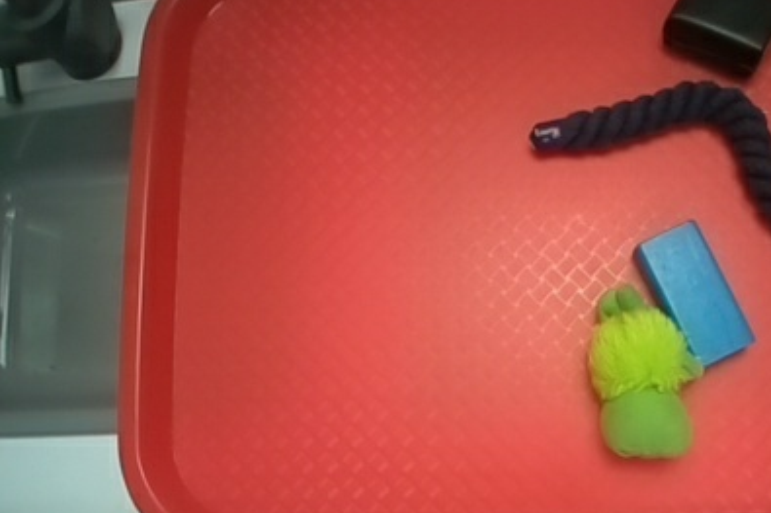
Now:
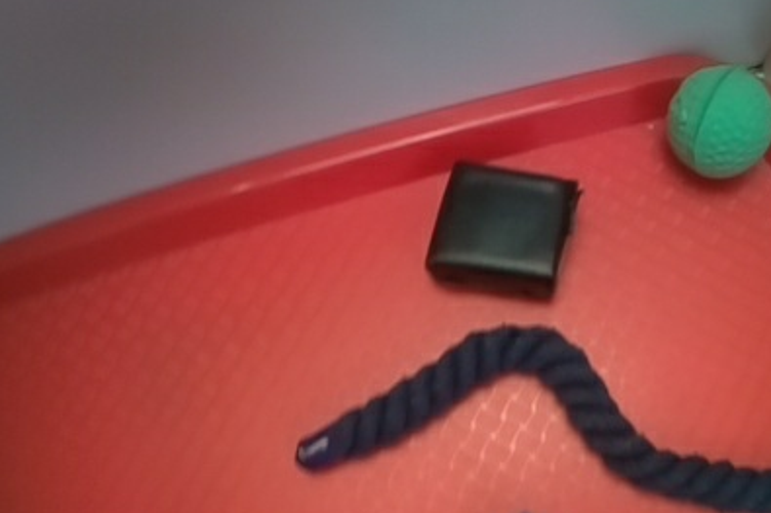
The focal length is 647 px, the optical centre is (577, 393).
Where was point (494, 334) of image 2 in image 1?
[704, 84]
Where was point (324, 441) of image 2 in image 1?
[555, 129]
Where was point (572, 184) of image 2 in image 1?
out of view
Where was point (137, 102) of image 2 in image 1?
out of view
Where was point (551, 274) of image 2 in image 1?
[759, 53]
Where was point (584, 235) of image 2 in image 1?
out of view
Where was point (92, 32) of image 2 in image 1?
out of view
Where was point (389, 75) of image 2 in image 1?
out of view
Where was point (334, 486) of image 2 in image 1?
[549, 170]
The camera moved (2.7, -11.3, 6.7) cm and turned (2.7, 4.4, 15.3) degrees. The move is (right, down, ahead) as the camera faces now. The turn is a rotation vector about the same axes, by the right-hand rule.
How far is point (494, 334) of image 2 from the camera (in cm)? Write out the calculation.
Same point in image 1: (704, 84)
Lens distortion: small
Corrected for the turn = (704, 84) rotated by (-2.7, -4.4, -15.3) degrees = (572, 107)
Parallax in y = 107 - 334 = -227 px
Pixels from centre = 107 - 393 = -286 px
Depth = (focal length * move down - pixels from centre * move ahead) / parallax = (647 * (-11.3) - (-286) * 6.7) / (-227) = (-7311.1 - (-1916.2)) / (-227) = -5394.9 / (-227) = 23.8 cm
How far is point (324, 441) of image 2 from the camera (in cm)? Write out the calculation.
Same point in image 1: (555, 129)
Lens distortion: small
Corrected for the turn = (555, 129) rotated by (-2.7, -4.4, -15.3) degrees = (442, 183)
Parallax in y = 183 - 441 = -258 px
Pixels from centre = 183 - 393 = -210 px
Depth = (focal length * move down - pixels from centre * move ahead) / parallax = (647 * (-11.3) - (-210) * 6.7) / (-258) = (-7311.1 - (-1407)) / (-258) = -5904.1 / (-258) = 22.9 cm
